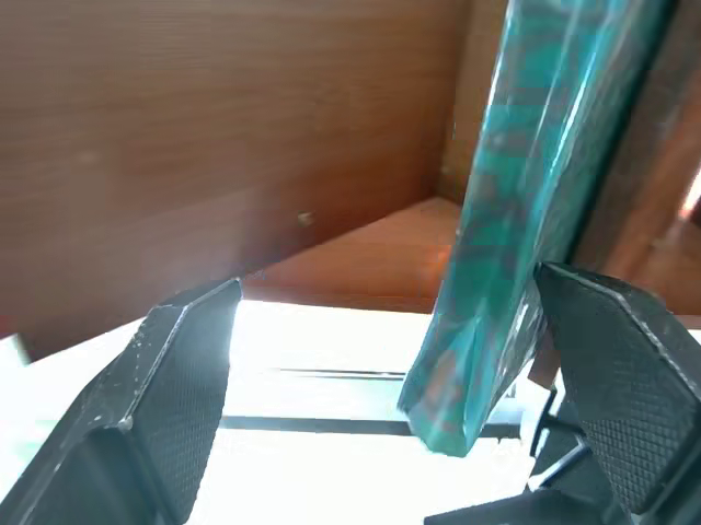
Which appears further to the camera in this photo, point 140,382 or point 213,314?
point 213,314

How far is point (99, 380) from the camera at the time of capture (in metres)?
0.066

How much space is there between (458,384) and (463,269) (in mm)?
29

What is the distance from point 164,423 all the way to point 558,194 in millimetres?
84

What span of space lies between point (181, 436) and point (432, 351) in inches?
2.38

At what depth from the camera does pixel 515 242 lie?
0.302ft

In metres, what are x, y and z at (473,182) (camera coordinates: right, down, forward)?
(0.027, -0.018, 0.094)

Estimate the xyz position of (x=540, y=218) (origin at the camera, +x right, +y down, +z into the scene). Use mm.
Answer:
(39, -9, 88)

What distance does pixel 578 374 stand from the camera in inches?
3.39

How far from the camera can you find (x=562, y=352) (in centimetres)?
9.1

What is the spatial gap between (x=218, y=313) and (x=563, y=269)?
0.072 meters

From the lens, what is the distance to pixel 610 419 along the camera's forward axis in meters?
0.076

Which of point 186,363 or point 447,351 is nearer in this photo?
point 186,363

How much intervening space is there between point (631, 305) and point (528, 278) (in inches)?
1.05

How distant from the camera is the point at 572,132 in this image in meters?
0.080

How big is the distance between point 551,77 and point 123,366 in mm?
88

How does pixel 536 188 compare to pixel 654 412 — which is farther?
pixel 536 188

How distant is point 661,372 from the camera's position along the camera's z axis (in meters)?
0.063

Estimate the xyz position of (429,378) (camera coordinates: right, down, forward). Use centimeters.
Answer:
(2.0, 2.9, 10.9)

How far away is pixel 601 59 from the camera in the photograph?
0.075 meters

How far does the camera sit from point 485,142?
0.089 metres
